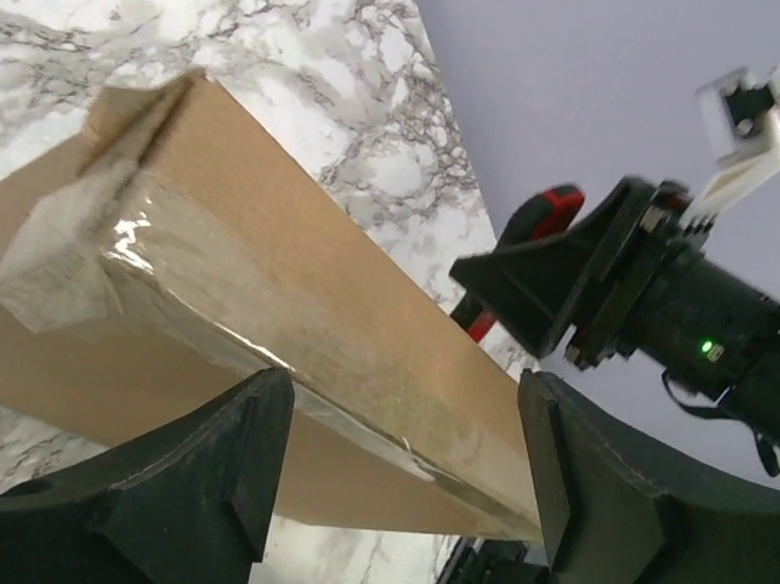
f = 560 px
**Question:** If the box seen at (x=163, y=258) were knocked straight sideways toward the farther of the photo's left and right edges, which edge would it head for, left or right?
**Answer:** Right

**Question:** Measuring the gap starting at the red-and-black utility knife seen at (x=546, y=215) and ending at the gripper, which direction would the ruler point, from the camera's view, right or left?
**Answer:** Left

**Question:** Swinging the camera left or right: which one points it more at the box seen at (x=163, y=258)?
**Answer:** Left

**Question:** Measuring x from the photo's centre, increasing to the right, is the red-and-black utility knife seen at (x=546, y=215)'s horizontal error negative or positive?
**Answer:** Positive

